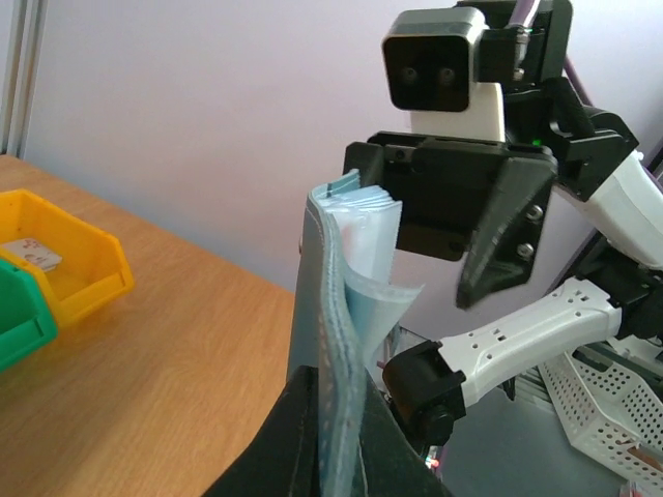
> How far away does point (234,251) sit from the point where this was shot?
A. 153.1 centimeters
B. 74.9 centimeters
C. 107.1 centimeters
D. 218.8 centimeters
B. 74.9 centimeters
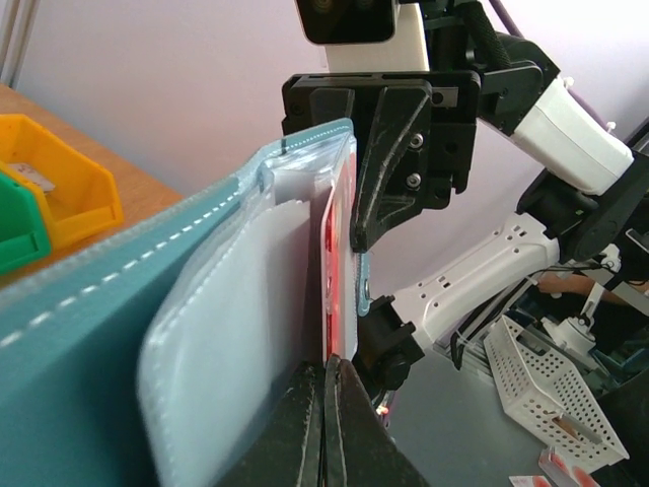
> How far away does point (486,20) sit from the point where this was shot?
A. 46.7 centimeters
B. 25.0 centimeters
B. 25.0 centimeters
